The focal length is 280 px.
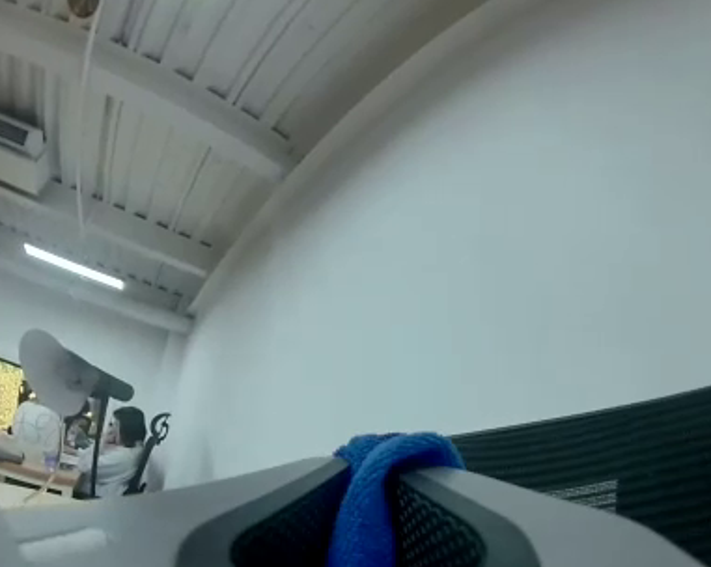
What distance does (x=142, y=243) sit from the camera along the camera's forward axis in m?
2.451

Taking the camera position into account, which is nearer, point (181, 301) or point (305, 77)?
point (305, 77)

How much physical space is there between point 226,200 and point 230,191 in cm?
12.3

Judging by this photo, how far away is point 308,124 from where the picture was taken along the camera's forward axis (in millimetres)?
1804

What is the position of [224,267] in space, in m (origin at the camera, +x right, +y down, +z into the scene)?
(-1.241, -0.168, 2.571)

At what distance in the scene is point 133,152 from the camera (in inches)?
74.70

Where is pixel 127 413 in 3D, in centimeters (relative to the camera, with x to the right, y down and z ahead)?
(-145.5, 77.7, 139.3)

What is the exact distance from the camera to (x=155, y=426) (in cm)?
153.0

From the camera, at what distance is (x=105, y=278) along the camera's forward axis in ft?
7.888

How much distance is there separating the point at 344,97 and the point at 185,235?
2.157 m

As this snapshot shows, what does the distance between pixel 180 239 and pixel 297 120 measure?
71.95 inches

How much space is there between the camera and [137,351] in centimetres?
309.8

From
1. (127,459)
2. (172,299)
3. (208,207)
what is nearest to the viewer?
(127,459)

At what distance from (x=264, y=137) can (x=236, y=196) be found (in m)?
0.750

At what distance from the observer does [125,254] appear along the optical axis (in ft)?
9.529

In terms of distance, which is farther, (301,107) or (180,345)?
(180,345)

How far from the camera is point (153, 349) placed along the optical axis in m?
3.233
